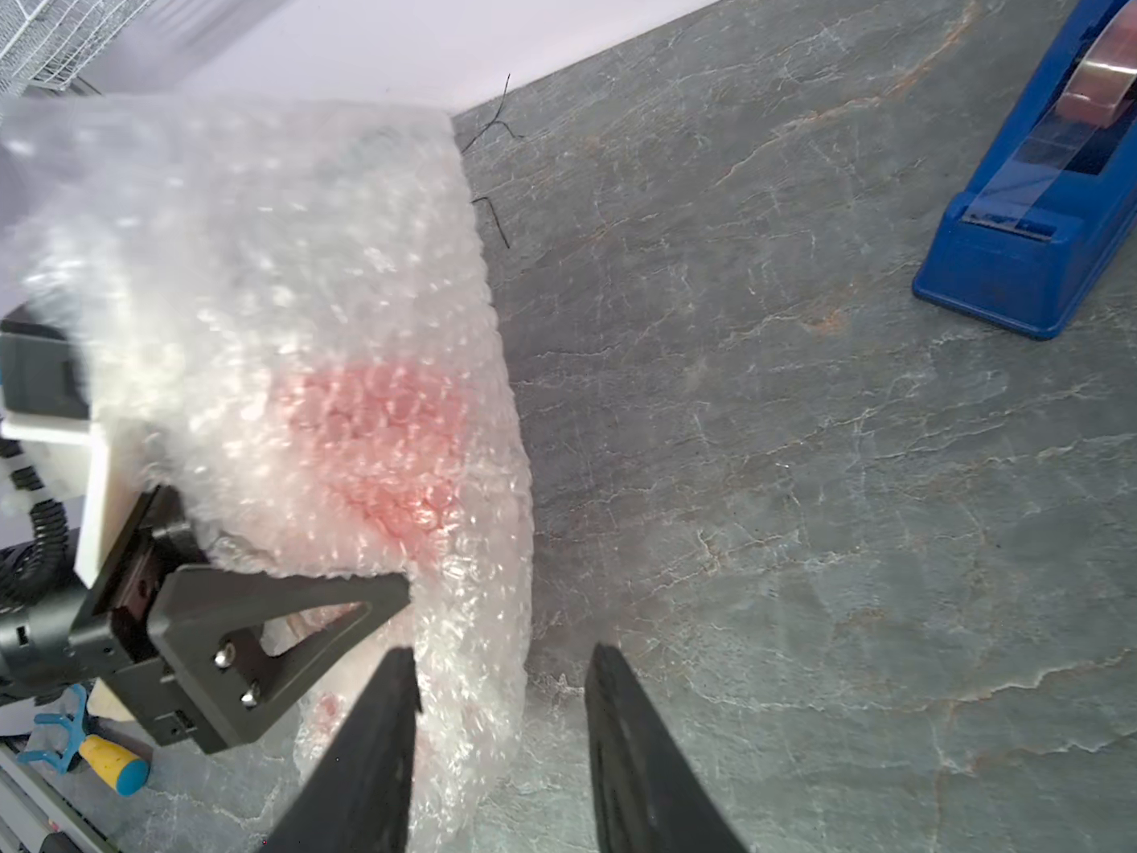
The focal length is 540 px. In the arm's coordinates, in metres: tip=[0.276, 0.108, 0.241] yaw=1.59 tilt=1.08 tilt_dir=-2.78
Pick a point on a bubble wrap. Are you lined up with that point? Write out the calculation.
Bubble wrap: pixel (243, 359)
Spot straight below the gripper: (747, 702)
Error right in the image ≈ -0.071 m
Error up in the image ≈ 0.074 m
Image right, in the arm's axes = (cos(yaw), sin(yaw)) = (cos(1.59), sin(1.59)) = (-0.019, 1.000)
Image up, in the arm's axes = (-sin(yaw), cos(yaw)) = (-1.000, -0.019)
Move = error right × image right + error up × image up = -0.071 × (-0.019, 1.000) + 0.074 × (-1.000, -0.019) = (-0.073, -0.072) m
Goal = tip + move = (0.276, 0.108) + (-0.073, -0.072) = (0.203, 0.036) m
Distance to move = √((-0.073)² + (-0.072)²) = 0.103 m
Lined up (within 0.02 m)? 0.103 ≥ 0.02, so no
